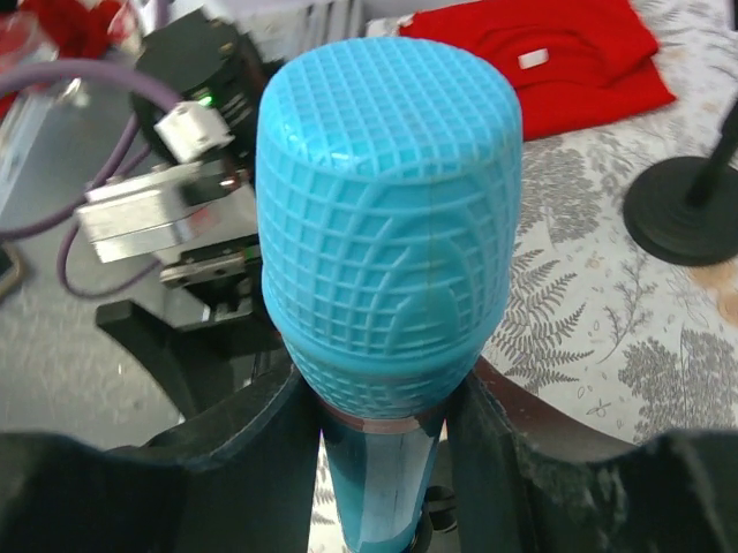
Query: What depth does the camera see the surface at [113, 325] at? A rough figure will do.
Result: The distance from the camera to the surface at [113, 325] is 242 millimeters.
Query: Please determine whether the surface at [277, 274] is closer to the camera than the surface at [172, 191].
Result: Yep
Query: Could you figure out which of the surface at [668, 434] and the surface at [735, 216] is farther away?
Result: Ranking the surface at [668, 434] and the surface at [735, 216] by depth, the farther comes out as the surface at [735, 216].
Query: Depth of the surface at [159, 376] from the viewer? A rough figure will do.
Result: As far as I can tell, the surface at [159, 376] is 265 millimeters from the camera.
